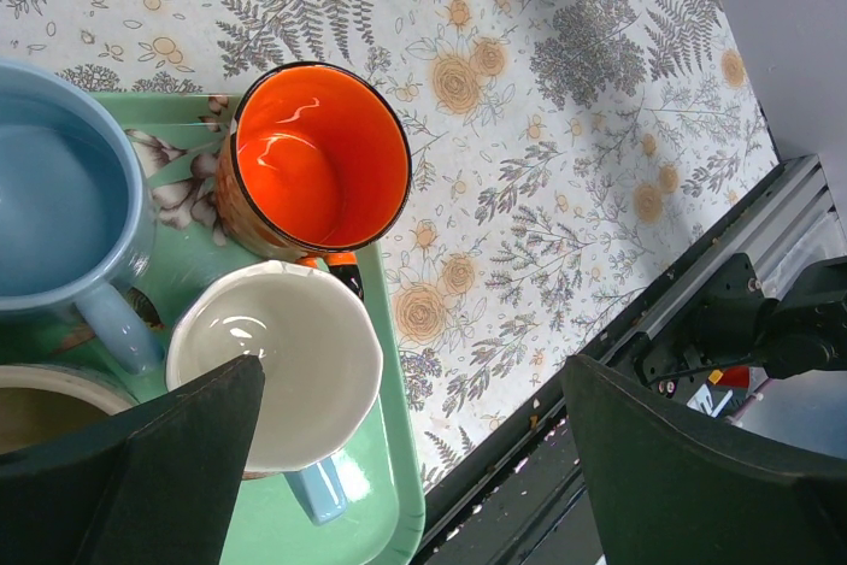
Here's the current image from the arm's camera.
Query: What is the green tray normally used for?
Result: Carrying dishes or food
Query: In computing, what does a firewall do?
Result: Filters network traffic
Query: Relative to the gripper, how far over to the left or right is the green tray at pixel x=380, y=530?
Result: Left by 26 millimeters.
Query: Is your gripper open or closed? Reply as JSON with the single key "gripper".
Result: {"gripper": "open"}
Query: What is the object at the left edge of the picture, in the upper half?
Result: A blue mug
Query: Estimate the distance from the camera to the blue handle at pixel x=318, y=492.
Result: 218 millimeters.
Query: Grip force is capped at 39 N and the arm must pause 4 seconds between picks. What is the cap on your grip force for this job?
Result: Grip force is capped at 39 N.
